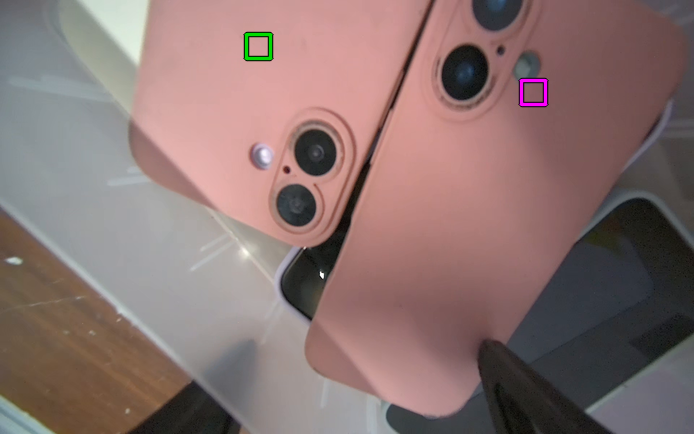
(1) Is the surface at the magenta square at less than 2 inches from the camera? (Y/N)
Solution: N
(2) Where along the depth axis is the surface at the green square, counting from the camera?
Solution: 2.5 inches
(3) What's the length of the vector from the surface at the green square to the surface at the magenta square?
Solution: 3.0 inches
